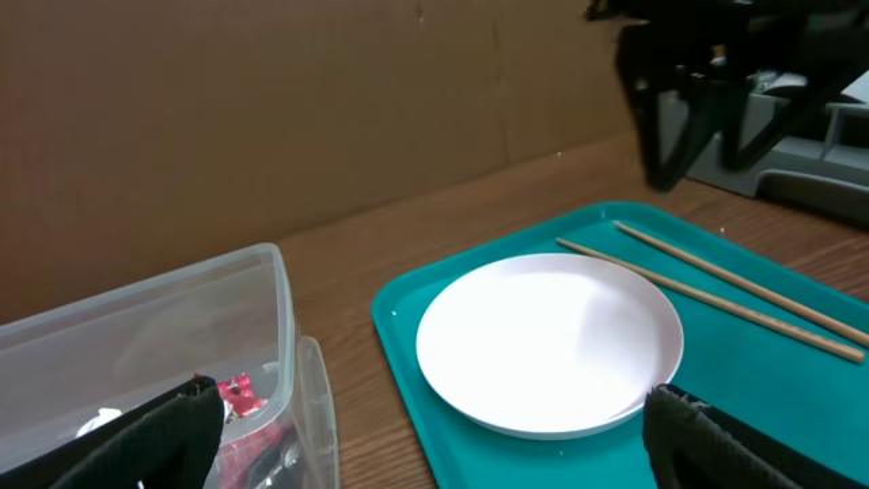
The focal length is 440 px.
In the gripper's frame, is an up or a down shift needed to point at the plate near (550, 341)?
down

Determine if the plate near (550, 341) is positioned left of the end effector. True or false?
false

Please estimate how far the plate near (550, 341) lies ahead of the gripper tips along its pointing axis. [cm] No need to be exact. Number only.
19

